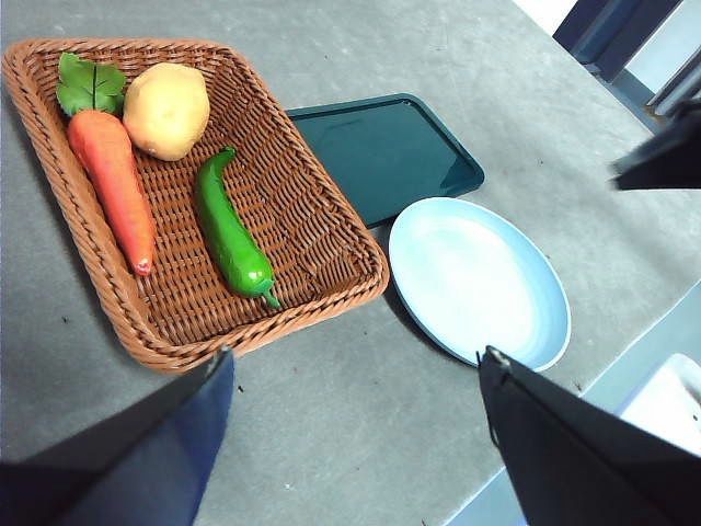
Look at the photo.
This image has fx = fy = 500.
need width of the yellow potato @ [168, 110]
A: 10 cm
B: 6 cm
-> B
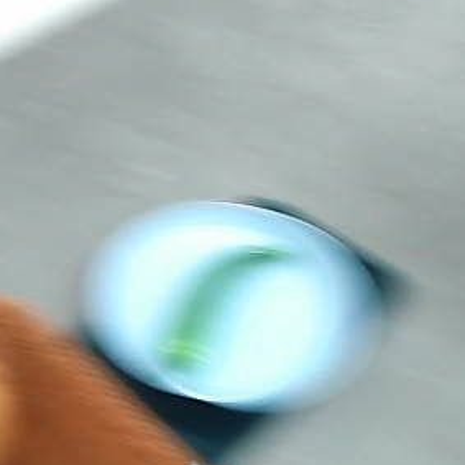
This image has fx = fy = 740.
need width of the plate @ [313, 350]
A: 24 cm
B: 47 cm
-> A
